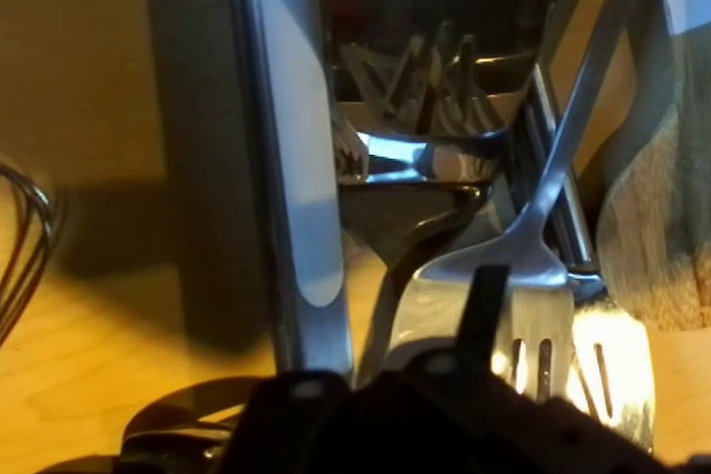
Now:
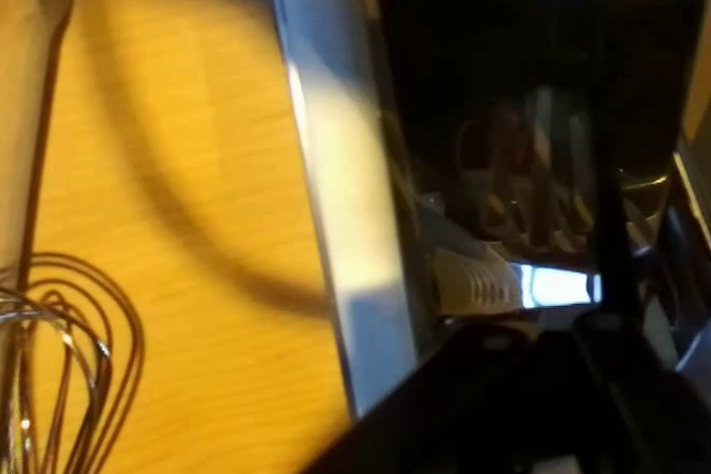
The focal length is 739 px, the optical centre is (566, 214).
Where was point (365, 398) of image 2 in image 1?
[305, 240]
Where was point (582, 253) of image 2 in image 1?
[465, 137]
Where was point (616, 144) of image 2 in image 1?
[502, 60]
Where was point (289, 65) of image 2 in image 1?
out of view
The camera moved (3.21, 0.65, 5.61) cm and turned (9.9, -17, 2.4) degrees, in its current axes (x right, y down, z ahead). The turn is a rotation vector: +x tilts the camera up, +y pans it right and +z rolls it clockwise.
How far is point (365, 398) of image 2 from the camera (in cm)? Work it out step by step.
Same point in image 1: (305, 240)
Lens distortion: small
Without the rotation = (305, 240) rotated by (-9.9, 17, -2.4) degrees = (536, 372)
Disparity in x = 536 - 365 = 171 px
Pixels from centre = 536 - 566 = -30 px
Depth = (focal length * move right - pixels from centre * move ahead) / disparity = (739 * 3.21 - (-30) * 5.61) / 171 = (2372.19 - (-168.3)) / 171 = 2540.49 / 171 = 14.9 cm
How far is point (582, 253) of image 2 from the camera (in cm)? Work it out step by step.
Same point in image 1: (465, 137)
Lens distortion: small
Without the rotation = (465, 137) rotated by (-9.9, 17, -2.4) degrees = (686, 266)
Disparity in x = 686 - 582 = 104 px
Pixels from centre = 686 - 566 = 120 px
Depth = (focal length * move right - pixels from centre * move ahead) / disparity = (739 * 3.21 - 120 * 5.61) / 104 = (2372.19 - 673.2) / 104 = 1698.99 / 104 = 16.3 cm
